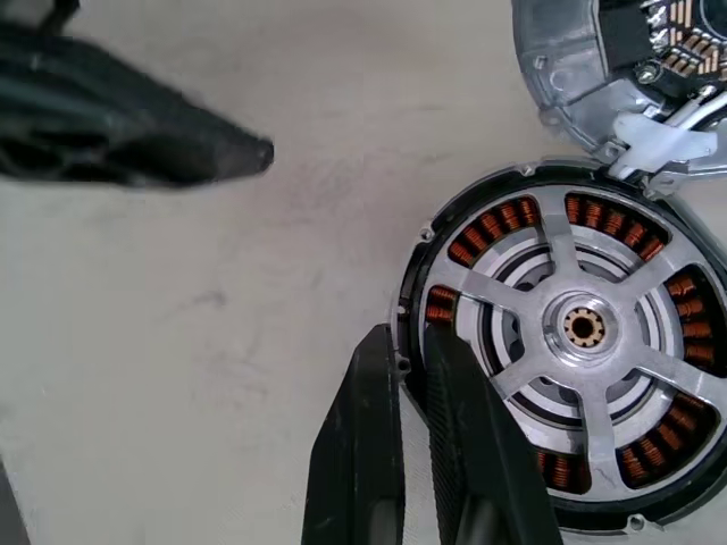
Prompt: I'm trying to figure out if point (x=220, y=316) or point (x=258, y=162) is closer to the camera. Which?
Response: Point (x=258, y=162) is the nearer one.

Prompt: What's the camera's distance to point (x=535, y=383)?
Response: Maybe 0.101 meters.

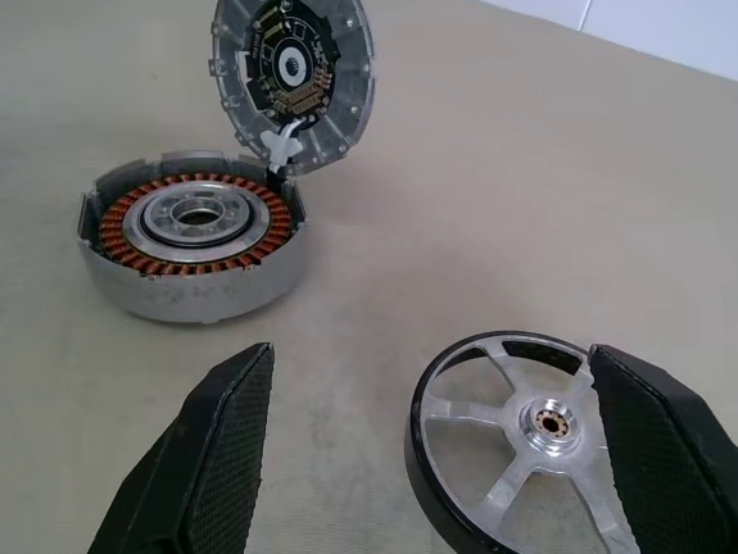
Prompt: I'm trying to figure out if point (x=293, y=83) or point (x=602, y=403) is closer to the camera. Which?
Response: Point (x=602, y=403) is the nearer one.

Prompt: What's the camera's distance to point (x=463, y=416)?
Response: Maybe 0.159 meters.

